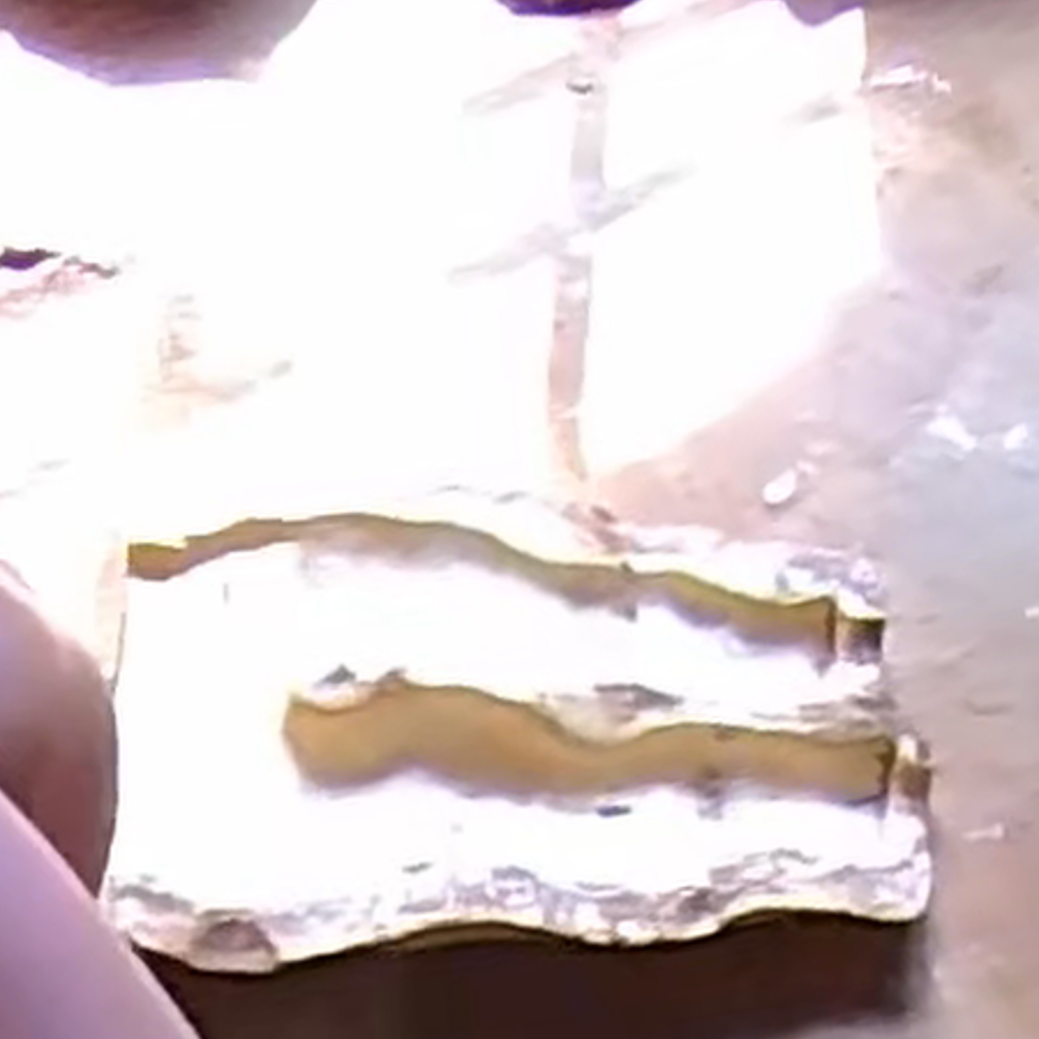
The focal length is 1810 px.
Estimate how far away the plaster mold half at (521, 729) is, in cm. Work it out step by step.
Edge pixels: (120, 817), (927, 760)
Physical size ≈ 36.0 cm
Apparent size = √((927 - 120)² + (817 - 760)²) = 809 px
Depth = focal length × physical size / apparent size = 1810 × 36.0 / 809 = 80.5 cm
